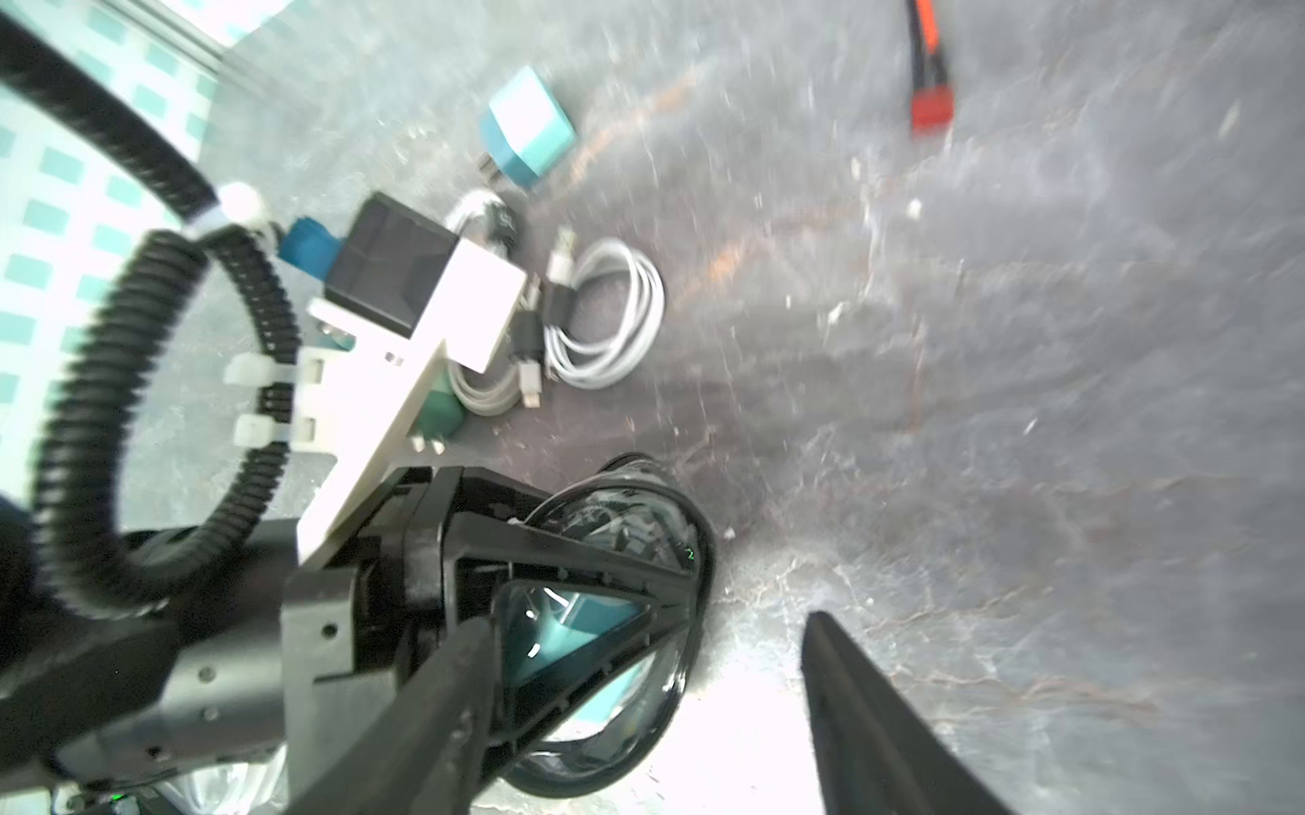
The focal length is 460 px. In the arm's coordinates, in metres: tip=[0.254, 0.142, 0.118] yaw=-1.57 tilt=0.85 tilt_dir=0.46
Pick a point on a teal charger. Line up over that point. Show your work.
Teal charger: pixel (527, 131)
Spot straight below the gripper: (758, 599)
Offset right in the picture ≈ -0.103 m
Offset up in the picture ≈ 0.224 m
Picture right, in the arm's axes = (cos(yaw), sin(yaw)) = (cos(-1.57), sin(-1.57)) = (0.001, -1.000)
Picture up, in the arm's axes = (-sin(yaw), cos(yaw)) = (1.000, 0.001)
Move = offset right × picture right + offset up × picture up = -0.103 × (0.001, -1.000) + 0.224 × (1.000, 0.001) = (0.224, 0.103) m
New position = tip + move = (0.254, 0.142) + (0.224, 0.103) = (0.478, 0.245) m
Length of the move = √(0.224² + 0.103²) = 0.247 m
Already lined up (within 0.02 m)? 0.247 ≥ 0.02, so no
